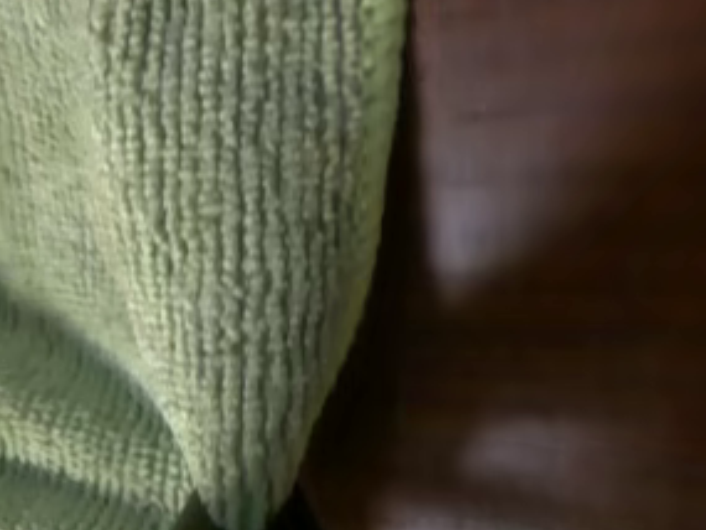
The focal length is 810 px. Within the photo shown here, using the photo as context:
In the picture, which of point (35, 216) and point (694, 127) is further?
point (35, 216)

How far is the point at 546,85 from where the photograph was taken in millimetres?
69

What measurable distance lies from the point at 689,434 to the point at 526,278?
0.76 inches

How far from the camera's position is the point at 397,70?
73mm

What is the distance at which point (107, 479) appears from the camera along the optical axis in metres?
0.106

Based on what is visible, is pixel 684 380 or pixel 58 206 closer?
pixel 684 380

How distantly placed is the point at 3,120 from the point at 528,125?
65 mm

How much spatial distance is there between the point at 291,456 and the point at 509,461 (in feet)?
0.073

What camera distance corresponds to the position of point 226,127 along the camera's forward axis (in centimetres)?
8.0

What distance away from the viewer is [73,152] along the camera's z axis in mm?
93

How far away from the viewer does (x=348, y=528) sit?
9.7 centimetres

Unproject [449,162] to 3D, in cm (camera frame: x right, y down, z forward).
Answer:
(0.9, -0.9, 7.5)

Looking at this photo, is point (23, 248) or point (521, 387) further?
point (23, 248)

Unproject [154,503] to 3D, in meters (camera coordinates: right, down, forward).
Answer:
(-0.026, 0.031, 0.104)

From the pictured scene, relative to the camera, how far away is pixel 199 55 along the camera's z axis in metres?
0.079

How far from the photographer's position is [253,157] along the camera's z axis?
80 mm

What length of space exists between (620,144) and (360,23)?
0.025 meters

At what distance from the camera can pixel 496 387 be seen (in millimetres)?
82

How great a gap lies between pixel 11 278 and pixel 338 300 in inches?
2.06

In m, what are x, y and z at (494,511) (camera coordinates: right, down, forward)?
(0.014, 0.026, 0.087)
